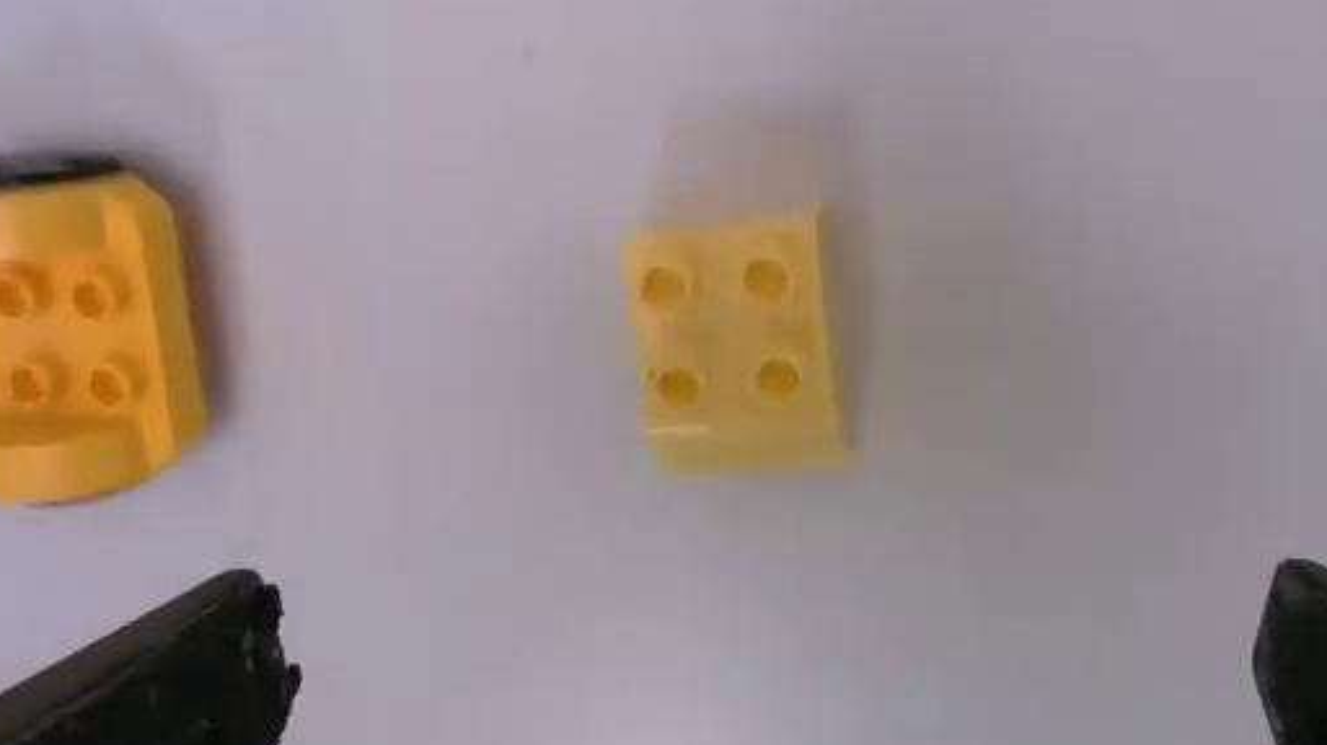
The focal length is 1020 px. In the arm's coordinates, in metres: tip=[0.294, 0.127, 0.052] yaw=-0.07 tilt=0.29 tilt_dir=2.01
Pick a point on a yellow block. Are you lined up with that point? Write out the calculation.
Yellow block: at (741, 345)
Spot straight below the gripper: (832, 393)
Gap right in the picture: about -0.015 m
Gap up in the picture: about 0.008 m
Picture right, in the arm's axes = (cos(yaw), sin(yaw)) = (cos(-0.07), sin(-0.07)) = (0.998, -0.070)
Picture up, in the arm's axes = (-sin(yaw), cos(yaw)) = (0.070, 0.998)
Move = gap right * picture right + gap up * picture up = -0.015 * (0.998, -0.070) + 0.008 * (0.070, 0.998) = (-0.014, 0.009) m
Target = tip + move = (0.294, 0.127) + (-0.014, 0.009) = (0.280, 0.136) m
Distance to move = sqrt((-0.014)^2 + 0.009^2) = 0.017 m
Lined up (within 0.02 m)? 0.017 < 0.02, so yes
